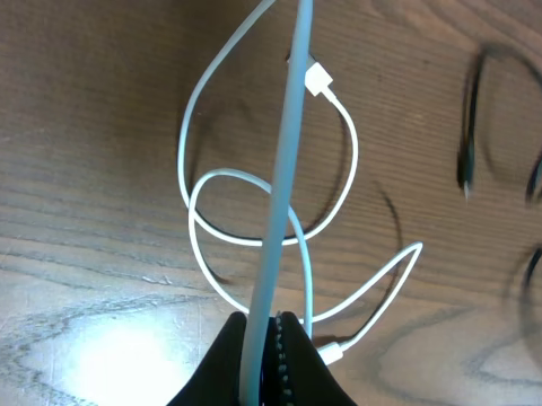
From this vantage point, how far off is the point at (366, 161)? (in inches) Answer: Roughly 9.1 in.
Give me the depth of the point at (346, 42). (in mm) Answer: Its depth is about 219 mm.
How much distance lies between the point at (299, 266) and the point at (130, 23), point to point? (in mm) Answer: They're about 158 mm apart.
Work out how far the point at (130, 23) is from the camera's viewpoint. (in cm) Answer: I'd estimate 17.6 cm.
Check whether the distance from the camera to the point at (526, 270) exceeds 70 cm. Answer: no
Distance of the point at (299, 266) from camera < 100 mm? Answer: no
